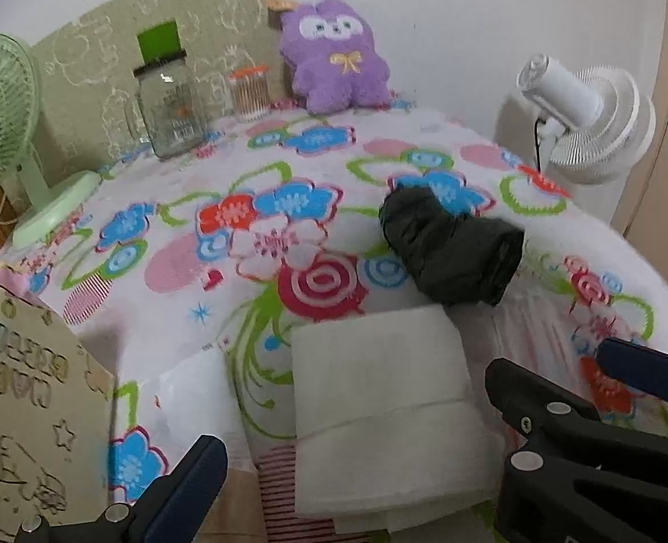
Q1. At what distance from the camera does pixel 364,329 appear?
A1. 14.5 cm

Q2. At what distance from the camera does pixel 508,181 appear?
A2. 27.1 cm

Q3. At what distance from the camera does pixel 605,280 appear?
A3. 17.7 cm

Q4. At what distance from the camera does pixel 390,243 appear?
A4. 20.1 cm

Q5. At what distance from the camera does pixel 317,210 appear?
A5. 25.5 cm

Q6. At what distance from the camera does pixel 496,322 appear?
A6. 16.3 cm

